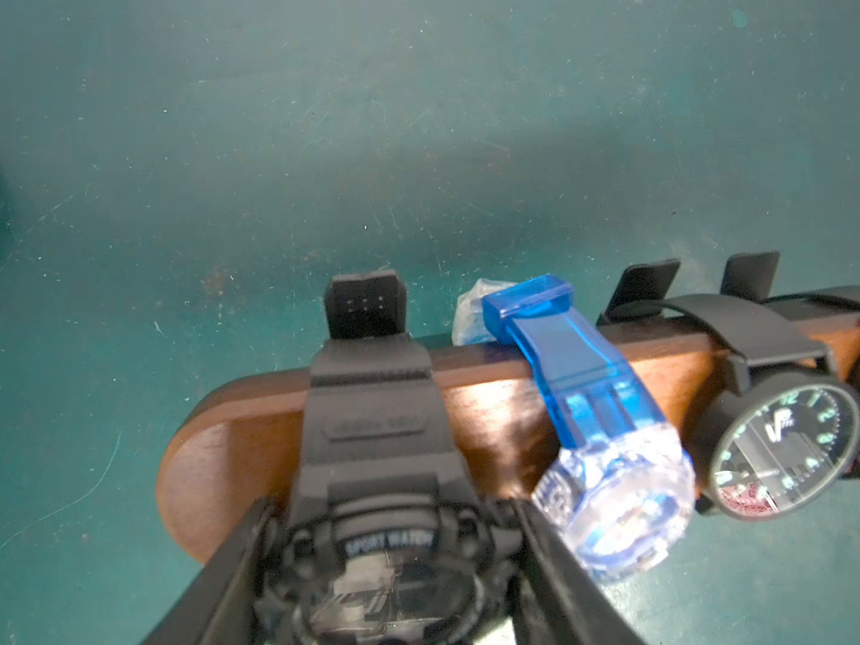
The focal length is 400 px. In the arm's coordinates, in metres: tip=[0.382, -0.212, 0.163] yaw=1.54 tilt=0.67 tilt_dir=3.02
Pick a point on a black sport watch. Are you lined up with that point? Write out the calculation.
Black sport watch: pixel (390, 561)
Where the gripper would land if lowered straight down: (389, 523)
Gap right in the image: about -0.002 m
Gap up in the image: about 0.003 m
Image right, in the arm's axes = (cos(yaw), sin(yaw)) = (cos(1.54), sin(1.54)) = (0.031, 1.000)
Image up, in the arm's axes = (-sin(yaw), cos(yaw)) = (-1.000, 0.031)
Move = gap right * image right + gap up * image up = -0.002 * (0.031, 1.000) + 0.003 * (-1.000, 0.031) = (-0.003, -0.002) m
New position = tip + move = (0.382, -0.212) + (-0.003, -0.002) = (0.379, -0.214) m
Length of the move = sqrt((-0.003)^2 + (-0.002)^2) = 0.004 m
Lined up (within 0.02 m)? 0.004 < 0.02, so yes
